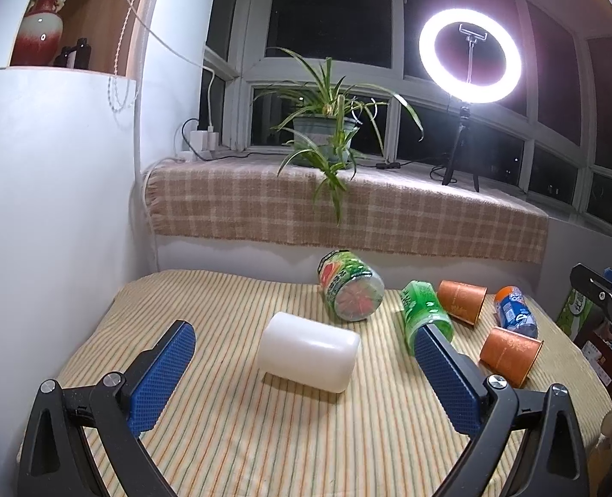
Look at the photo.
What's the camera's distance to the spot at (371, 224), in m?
0.479
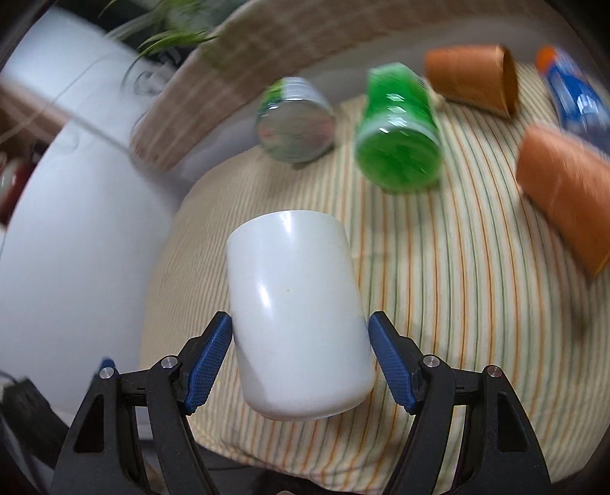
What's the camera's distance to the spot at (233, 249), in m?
0.118
